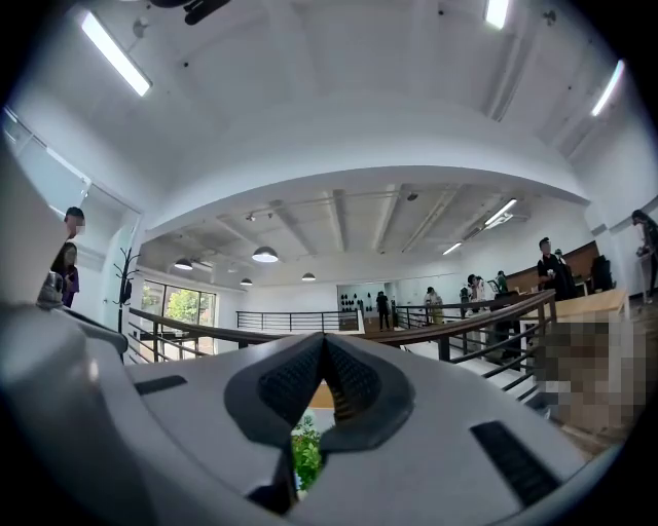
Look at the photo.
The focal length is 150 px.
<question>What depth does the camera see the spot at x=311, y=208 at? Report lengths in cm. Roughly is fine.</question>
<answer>Along the camera's viewing axis, the spot at x=311, y=208 is 438cm out.</answer>
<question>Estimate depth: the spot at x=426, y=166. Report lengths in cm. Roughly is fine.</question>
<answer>The estimated depth of the spot at x=426, y=166 from the camera is 108cm.</answer>
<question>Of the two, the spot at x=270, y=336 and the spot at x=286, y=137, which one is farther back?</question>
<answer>Depth comparison of the spot at x=270, y=336 and the spot at x=286, y=137: the farther is the spot at x=286, y=137.</answer>
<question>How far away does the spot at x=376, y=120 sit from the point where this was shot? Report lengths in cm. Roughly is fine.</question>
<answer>In this image, the depth of the spot at x=376, y=120 is roughly 137cm.</answer>
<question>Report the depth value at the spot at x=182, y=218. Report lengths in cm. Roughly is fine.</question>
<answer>The spot at x=182, y=218 has a depth from the camera of 157cm.</answer>
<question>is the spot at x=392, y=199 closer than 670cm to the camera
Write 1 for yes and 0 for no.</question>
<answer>1</answer>
